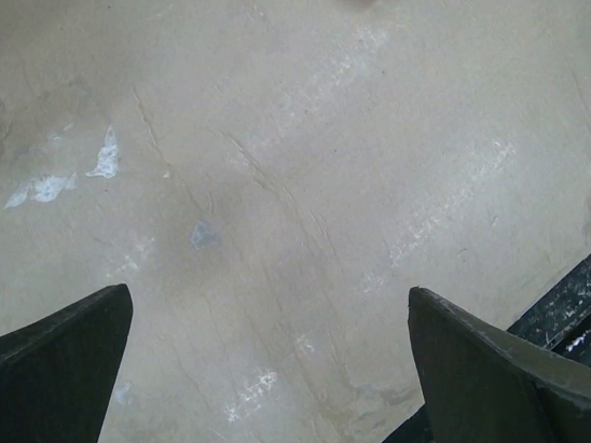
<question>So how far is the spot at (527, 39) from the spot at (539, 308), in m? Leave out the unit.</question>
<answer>0.179</answer>
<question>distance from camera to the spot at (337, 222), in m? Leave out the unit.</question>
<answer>0.290</answer>
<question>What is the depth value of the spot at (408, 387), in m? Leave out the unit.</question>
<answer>0.306</answer>
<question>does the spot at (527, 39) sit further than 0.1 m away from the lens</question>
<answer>yes</answer>
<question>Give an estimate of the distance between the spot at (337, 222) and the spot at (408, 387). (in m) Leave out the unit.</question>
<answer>0.120</answer>
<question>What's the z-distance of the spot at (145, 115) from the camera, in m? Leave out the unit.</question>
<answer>0.267</answer>
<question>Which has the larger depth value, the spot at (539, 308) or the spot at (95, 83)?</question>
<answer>spot at (539, 308)</answer>
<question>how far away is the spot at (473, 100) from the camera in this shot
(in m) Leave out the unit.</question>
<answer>0.297</answer>
